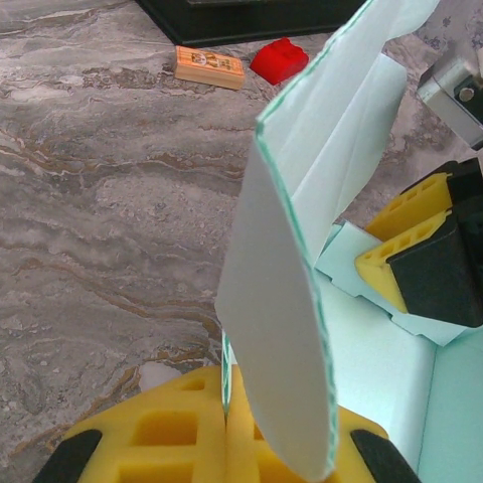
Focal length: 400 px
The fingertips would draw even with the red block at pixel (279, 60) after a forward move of 13 inches.
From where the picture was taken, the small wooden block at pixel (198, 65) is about 13 inches away.
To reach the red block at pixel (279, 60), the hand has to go right.
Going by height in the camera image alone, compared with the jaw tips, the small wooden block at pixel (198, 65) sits higher.
